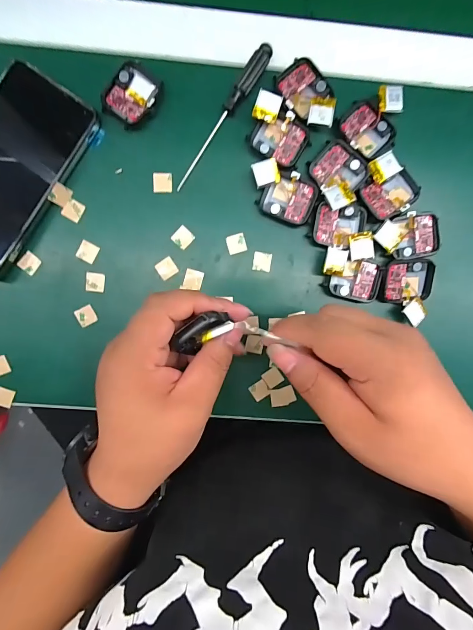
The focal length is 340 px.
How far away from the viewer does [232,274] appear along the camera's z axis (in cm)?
29.2

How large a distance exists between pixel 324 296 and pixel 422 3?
364 mm

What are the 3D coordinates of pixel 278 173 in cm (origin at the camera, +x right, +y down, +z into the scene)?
(3.4, -11.5, 27.3)

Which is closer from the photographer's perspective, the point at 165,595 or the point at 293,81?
the point at 165,595

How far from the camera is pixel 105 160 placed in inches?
10.97

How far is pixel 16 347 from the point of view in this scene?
0.292m

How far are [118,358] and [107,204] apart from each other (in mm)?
151

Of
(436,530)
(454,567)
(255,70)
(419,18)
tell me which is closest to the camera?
(454,567)

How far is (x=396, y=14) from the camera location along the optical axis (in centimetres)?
39.0

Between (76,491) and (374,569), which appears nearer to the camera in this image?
(374,569)

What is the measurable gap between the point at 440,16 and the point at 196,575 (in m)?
0.575

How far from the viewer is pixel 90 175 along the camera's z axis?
0.280 meters

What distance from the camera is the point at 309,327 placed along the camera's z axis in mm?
190

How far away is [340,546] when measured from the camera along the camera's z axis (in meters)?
0.214

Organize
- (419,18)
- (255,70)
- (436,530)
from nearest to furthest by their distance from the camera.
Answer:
(436,530), (255,70), (419,18)

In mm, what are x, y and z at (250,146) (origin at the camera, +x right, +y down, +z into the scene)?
(12, -141, 281)

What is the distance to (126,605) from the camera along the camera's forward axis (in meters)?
0.186

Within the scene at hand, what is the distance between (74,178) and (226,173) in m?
0.126

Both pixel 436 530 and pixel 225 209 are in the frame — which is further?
pixel 225 209

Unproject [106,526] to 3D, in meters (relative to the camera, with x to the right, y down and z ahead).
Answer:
(-0.083, 0.134, 0.214)

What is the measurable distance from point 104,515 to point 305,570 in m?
0.129

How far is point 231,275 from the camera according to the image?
0.292 meters

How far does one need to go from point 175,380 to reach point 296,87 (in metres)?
0.251
